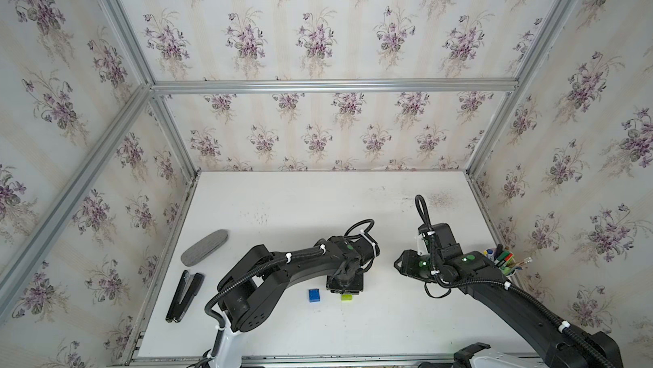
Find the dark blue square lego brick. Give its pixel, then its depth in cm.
(314, 293), 87.7 cm
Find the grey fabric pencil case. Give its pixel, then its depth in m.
(201, 247), 0.952 m
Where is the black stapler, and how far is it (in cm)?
(190, 282), 88.7 cm
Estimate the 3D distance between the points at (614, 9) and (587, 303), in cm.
71.2
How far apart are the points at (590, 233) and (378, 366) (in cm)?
64.1
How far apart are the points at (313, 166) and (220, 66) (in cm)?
50.0
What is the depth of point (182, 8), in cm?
80.3
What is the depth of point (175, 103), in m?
1.013
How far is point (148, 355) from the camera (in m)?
0.788
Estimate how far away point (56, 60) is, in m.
0.637
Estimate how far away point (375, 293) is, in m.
0.902
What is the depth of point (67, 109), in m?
0.667
